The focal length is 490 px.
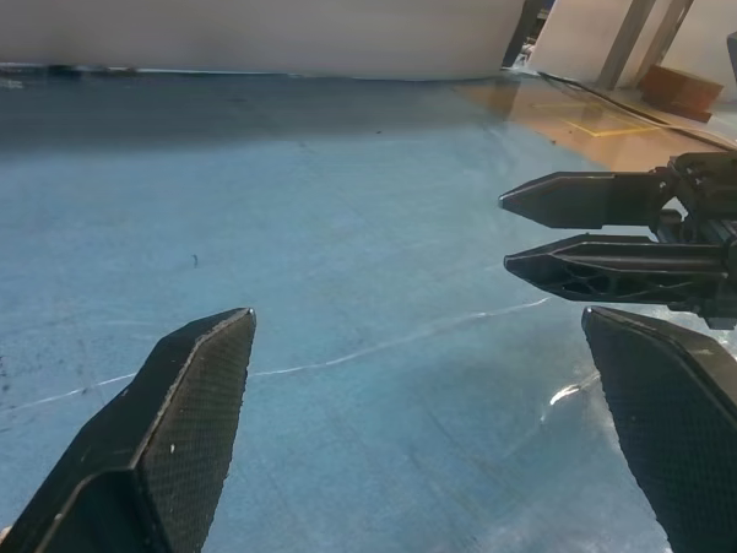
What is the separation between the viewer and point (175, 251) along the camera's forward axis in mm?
276

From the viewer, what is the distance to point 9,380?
0.614 feet

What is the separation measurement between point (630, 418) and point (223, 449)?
0.074 m

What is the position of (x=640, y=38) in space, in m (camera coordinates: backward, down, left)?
(-0.936, -0.466, -0.531)

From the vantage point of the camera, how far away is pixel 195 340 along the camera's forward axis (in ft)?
0.261

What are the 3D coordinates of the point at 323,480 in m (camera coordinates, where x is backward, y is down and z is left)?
(-0.176, 0.075, 0.017)

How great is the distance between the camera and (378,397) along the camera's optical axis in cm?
21.3

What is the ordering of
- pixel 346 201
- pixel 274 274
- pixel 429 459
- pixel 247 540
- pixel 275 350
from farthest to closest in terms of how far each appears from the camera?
1. pixel 346 201
2. pixel 274 274
3. pixel 275 350
4. pixel 429 459
5. pixel 247 540

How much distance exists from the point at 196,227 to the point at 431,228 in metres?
0.165

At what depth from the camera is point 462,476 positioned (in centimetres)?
18.7

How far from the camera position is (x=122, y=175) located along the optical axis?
0.336 meters

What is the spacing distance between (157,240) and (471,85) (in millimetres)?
671

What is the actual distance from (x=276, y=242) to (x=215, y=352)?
22.5cm

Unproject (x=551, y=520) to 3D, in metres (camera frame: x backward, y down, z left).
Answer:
(-0.178, 0.092, -0.069)

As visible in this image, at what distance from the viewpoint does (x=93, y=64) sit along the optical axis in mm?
484

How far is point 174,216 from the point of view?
1.005 ft

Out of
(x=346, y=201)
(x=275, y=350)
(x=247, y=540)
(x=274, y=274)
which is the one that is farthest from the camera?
(x=346, y=201)

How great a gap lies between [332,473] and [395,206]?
0.238m

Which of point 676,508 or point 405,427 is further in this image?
point 405,427

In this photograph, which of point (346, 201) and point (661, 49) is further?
point (661, 49)

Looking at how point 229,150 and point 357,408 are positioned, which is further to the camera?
point 229,150

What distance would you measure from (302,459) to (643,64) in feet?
3.643

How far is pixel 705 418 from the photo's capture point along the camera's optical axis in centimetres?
6.7
